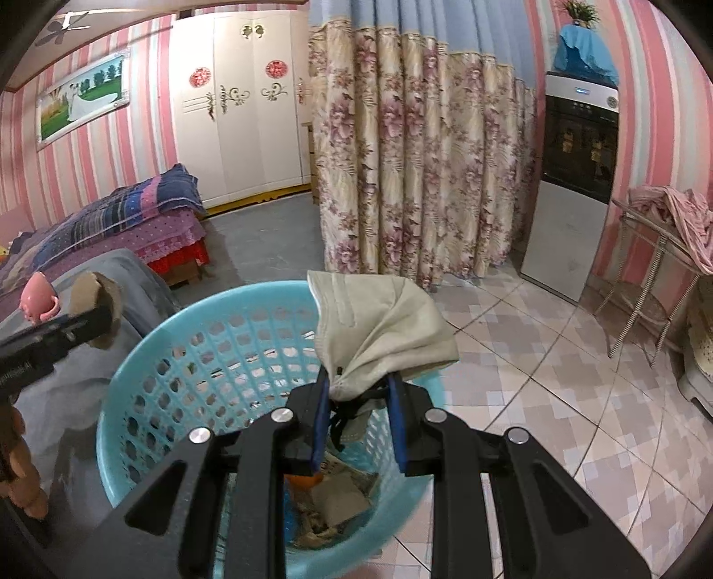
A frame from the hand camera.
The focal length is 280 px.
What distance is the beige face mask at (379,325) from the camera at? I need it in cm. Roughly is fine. Maybe 13 cm.
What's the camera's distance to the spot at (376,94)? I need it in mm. Around 589 mm.
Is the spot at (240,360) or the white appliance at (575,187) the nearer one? Should be the spot at (240,360).
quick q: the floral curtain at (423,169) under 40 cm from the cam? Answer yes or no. no
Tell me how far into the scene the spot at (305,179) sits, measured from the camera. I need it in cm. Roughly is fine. Approximately 271 cm.
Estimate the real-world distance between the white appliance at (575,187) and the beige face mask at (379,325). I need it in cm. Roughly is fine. They're about 122 cm apart.
